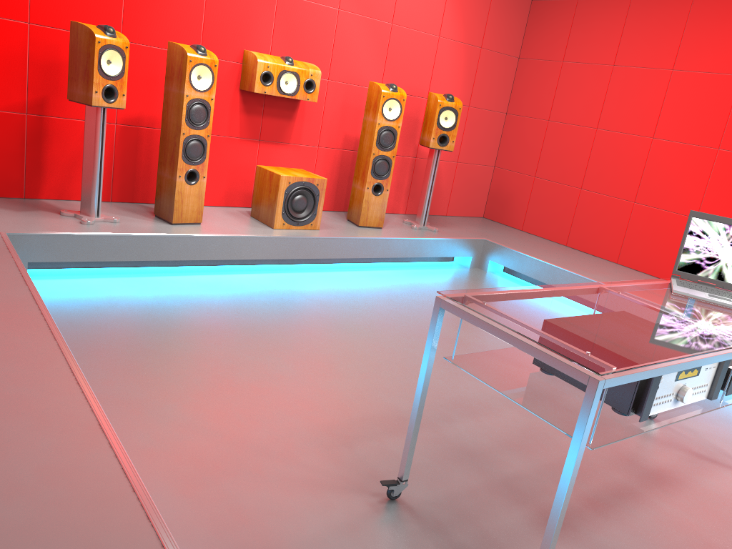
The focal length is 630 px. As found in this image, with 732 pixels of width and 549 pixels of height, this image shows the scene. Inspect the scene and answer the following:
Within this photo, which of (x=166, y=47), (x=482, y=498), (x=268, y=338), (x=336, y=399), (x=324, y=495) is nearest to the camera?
(x=324, y=495)

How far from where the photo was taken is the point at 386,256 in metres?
4.58

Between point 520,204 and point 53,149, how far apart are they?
387 cm

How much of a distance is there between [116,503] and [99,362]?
4.12 feet

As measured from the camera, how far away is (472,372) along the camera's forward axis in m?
1.83

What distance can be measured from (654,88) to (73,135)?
410cm

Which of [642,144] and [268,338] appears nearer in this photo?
[268,338]

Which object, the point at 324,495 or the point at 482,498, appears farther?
the point at 482,498

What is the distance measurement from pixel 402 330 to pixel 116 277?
1.61 m

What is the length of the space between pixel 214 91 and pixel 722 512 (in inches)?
128

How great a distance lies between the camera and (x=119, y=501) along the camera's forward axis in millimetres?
1389

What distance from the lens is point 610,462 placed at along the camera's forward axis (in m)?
2.45

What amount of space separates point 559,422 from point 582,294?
588 mm

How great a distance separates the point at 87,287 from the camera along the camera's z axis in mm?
3279

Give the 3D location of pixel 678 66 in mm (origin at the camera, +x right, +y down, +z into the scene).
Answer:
(2285, -1526, 4643)

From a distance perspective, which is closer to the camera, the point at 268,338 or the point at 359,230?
the point at 268,338

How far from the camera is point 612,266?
16.2 ft

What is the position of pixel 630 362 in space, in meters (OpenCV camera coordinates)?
(0.63, 0.21, 1.51)

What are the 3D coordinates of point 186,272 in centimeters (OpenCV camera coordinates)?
(-107, -1, 379)

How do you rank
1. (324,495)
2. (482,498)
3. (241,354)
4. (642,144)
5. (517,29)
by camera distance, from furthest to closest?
(517,29), (642,144), (241,354), (482,498), (324,495)

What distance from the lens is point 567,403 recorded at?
1.73m

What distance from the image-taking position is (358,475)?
208cm

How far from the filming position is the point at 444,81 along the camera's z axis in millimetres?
5393
